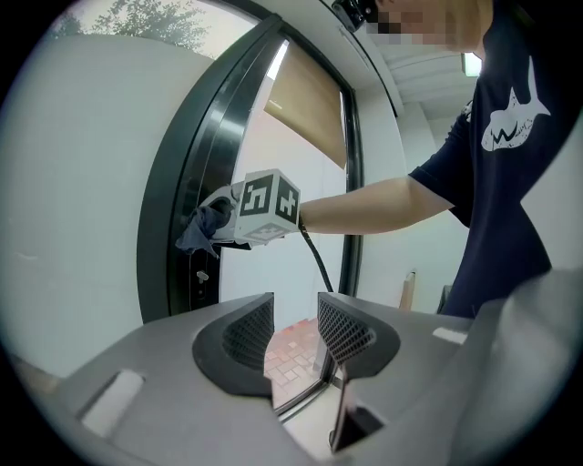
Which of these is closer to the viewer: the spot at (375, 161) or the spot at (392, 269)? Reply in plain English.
The spot at (392, 269) is closer.

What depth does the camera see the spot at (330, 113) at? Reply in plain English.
67 cm or so.

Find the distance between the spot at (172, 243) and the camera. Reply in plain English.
That's 23 cm.

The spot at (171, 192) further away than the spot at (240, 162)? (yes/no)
no

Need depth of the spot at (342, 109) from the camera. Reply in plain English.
Estimated at 84 cm.

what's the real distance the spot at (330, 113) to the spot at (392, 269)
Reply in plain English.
103 cm

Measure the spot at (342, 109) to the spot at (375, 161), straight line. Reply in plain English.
Somewhere around 51 cm.

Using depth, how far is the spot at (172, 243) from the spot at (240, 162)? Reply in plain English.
Approximately 29 cm.

